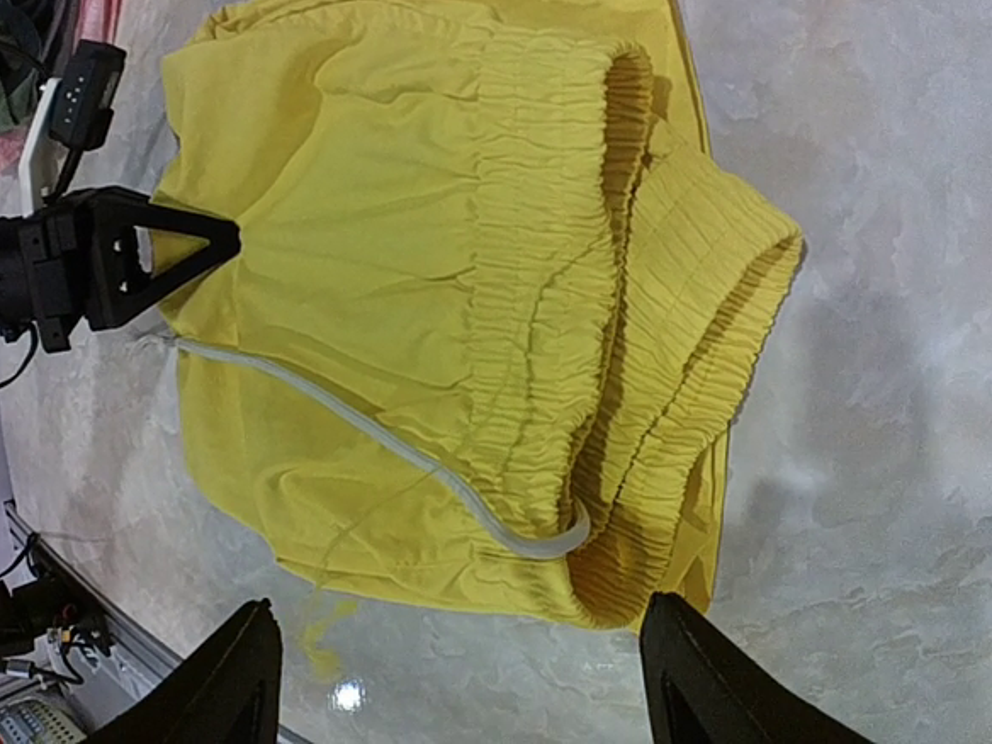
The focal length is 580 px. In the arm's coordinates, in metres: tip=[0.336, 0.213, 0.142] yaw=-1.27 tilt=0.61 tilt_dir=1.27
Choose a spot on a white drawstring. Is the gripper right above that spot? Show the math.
White drawstring: pixel (551, 547)
Going straight down, the gripper lands at: (624, 455)
Offset right in the image ~ -0.017 m
Offset up in the image ~ -0.026 m
Image right, in the arm's axes = (cos(yaw), sin(yaw)) = (cos(-1.27), sin(-1.27)) = (0.296, -0.955)
Image up, in the arm's axes = (-sin(yaw), cos(yaw)) = (0.955, 0.296)
Move = offset right * image right + offset up * image up = -0.017 * (0.296, -0.955) + (-0.026) * (0.955, 0.296) = (-0.030, 0.009) m
Goal = tip + move = (0.336, 0.213) + (-0.030, 0.009) = (0.306, 0.222) m
Distance to move = sqrt((-0.030)**2 + 0.009**2) = 0.031 m
Lined up (within 0.02 m)? 0.031 >= 0.02, so no
